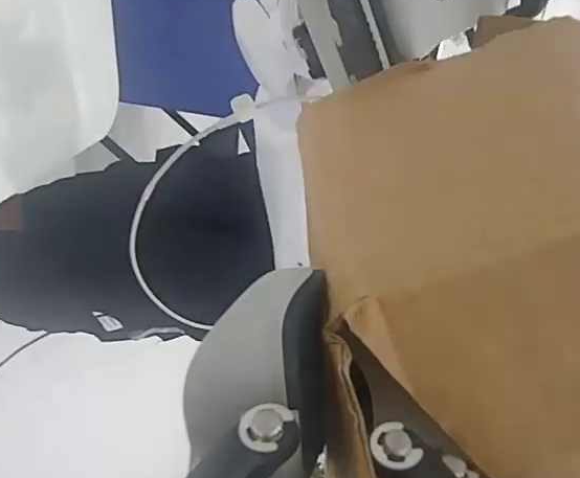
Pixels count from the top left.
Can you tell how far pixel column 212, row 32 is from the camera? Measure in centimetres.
59.9 cm
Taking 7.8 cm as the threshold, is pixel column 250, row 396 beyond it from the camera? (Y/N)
Y
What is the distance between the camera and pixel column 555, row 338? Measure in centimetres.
9.2 cm
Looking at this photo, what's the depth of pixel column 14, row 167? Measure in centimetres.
41.6 cm
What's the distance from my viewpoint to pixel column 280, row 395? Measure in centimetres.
10.0 cm
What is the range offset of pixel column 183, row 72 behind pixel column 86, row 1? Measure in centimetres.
13.3 cm
